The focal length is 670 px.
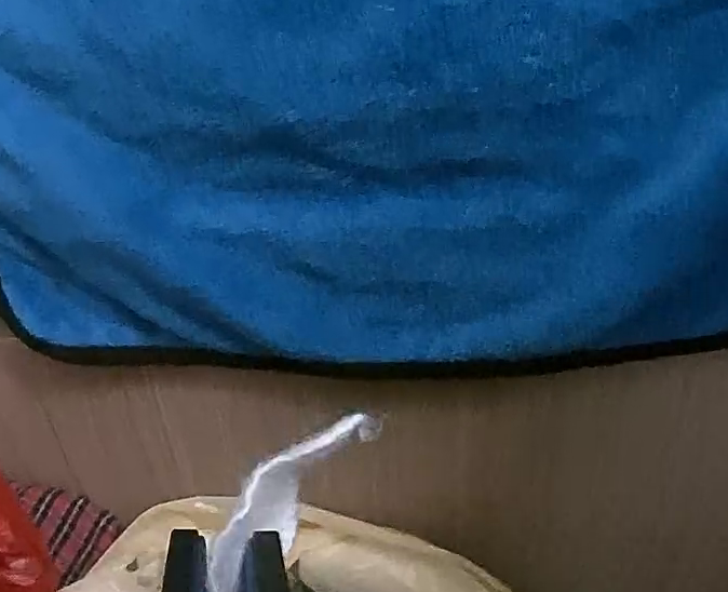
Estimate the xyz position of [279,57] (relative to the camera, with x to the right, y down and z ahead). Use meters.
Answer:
(-0.023, -0.072, 0.191)

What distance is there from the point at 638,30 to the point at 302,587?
0.795 ft

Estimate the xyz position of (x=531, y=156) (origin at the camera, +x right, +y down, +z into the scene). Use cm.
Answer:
(5.1, -4.2, 19.4)

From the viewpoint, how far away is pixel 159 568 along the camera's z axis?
256mm

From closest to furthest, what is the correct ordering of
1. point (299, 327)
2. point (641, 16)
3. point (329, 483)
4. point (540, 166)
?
point (641, 16), point (540, 166), point (299, 327), point (329, 483)

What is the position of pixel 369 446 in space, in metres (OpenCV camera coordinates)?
(0.003, 0.061, 0.266)

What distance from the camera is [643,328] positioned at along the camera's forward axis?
0.691 feet

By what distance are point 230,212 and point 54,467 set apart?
19.0cm

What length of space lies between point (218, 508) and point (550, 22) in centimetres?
23.5

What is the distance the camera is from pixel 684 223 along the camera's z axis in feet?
0.632

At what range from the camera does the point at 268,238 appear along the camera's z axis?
0.721 feet

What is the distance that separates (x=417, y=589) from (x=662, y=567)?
126mm

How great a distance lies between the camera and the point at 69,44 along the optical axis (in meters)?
0.198

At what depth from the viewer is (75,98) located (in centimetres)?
20.8

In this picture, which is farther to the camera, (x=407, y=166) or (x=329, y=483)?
(x=329, y=483)

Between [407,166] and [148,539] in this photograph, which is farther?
[148,539]

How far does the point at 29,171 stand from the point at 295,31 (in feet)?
0.357

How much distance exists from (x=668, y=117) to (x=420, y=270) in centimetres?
9.5

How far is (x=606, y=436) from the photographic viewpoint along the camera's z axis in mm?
246

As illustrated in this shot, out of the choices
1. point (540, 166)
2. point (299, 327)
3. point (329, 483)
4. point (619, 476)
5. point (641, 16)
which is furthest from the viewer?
point (329, 483)

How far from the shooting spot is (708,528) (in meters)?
0.257

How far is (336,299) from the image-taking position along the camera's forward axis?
0.742 ft

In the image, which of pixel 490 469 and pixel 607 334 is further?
pixel 490 469
